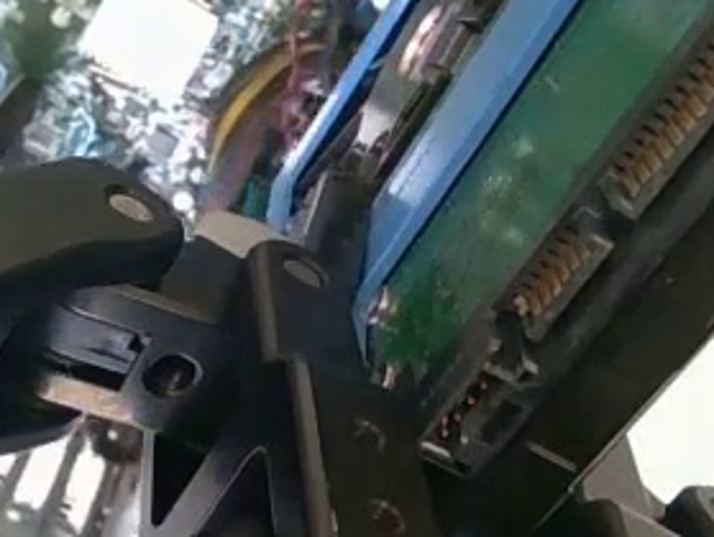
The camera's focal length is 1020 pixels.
Q1. How far away does point [198, 47] sit from the point where this was shot in millimeters?
A1. 441 mm

Q2. How far away does the disk at pixel [635, 121] sit from the point where this was shot in millimeters?
A2. 95 mm

Q3. How far away does point [19, 377] sit from the point where this was shot in millimeters?
A3. 106 mm

